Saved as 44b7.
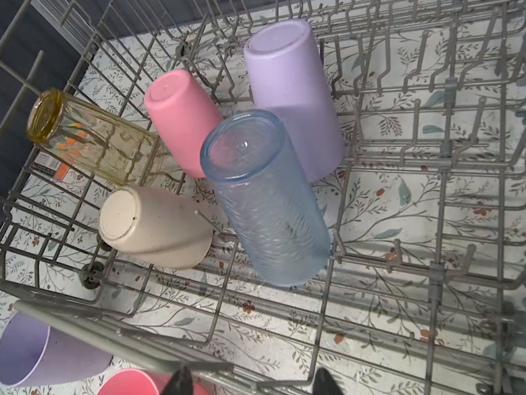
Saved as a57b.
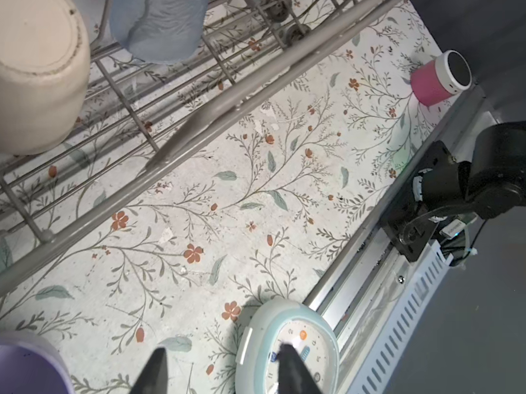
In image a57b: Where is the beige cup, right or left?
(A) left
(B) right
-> A
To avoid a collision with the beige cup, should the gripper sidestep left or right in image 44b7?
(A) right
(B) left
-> A
